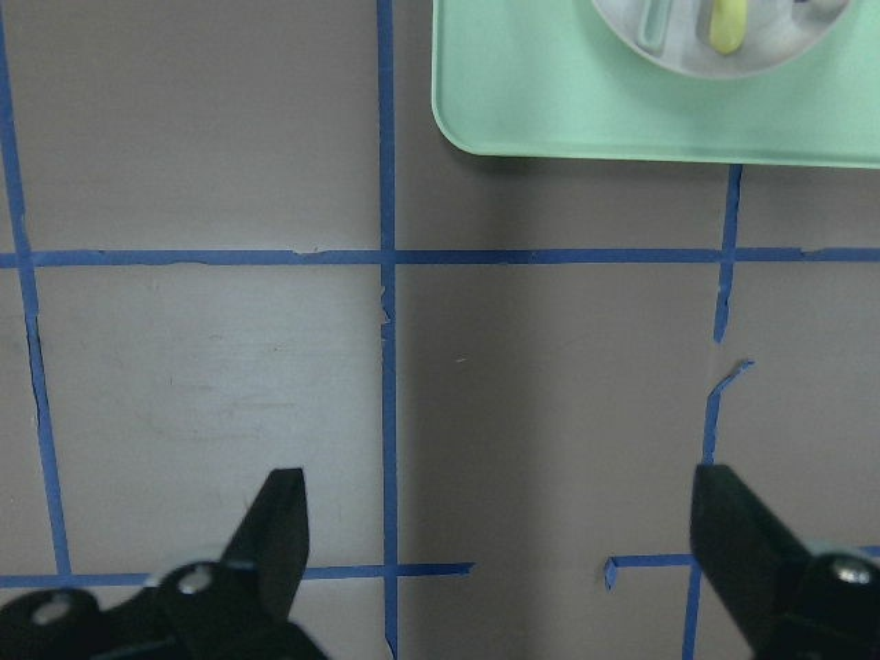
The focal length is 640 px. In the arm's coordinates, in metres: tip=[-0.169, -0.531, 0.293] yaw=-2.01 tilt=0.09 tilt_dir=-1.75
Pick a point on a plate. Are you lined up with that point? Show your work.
Plate: at (787, 28)
Where the gripper would land: (441, 308)
Gap right in the picture ≈ 0.221 m
Gap up in the picture ≈ 0.177 m
Picture right, in the arm's axes = (cos(yaw), sin(yaw)) = (cos(-2.01), sin(-2.01)) = (-0.425, -0.905)
Picture up, in the arm's axes = (-sin(yaw), cos(yaw)) = (0.905, -0.425)
Move = gap right · picture right + gap up · picture up = 0.221 · (-0.425, -0.905) + 0.177 · (0.905, -0.425) = (0.066, -0.275) m
New position = tip + move = (-0.169, -0.531) + (0.066, -0.275) = (-0.103, -0.806) m
Length of the move = √(0.066² + (-0.275)²) = 0.283 m
Lined up (within 0.02 m)? 0.283 ≥ 0.02, so no
